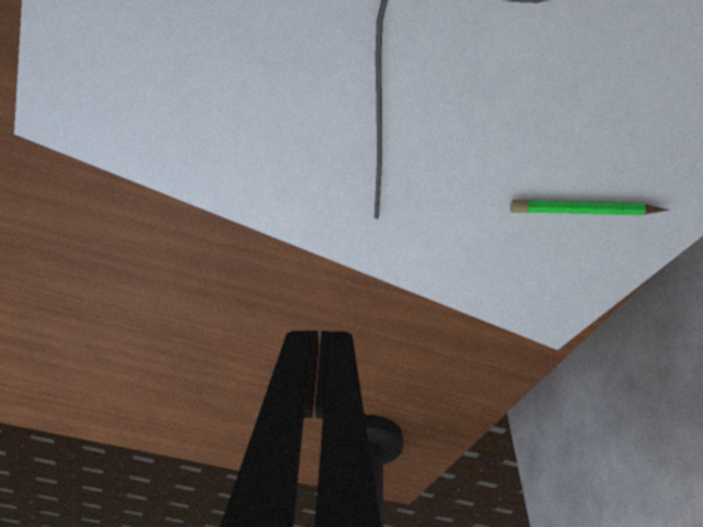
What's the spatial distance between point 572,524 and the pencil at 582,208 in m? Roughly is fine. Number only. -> 0.56
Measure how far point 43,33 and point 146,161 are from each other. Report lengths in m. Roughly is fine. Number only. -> 0.10
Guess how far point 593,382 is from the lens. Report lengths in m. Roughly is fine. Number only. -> 0.77
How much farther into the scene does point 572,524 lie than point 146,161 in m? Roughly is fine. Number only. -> 0.35
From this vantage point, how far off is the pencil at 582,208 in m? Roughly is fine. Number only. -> 0.38
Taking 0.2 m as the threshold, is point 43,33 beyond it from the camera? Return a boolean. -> true
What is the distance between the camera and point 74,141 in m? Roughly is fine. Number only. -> 0.37
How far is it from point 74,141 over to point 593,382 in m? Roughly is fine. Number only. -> 0.74
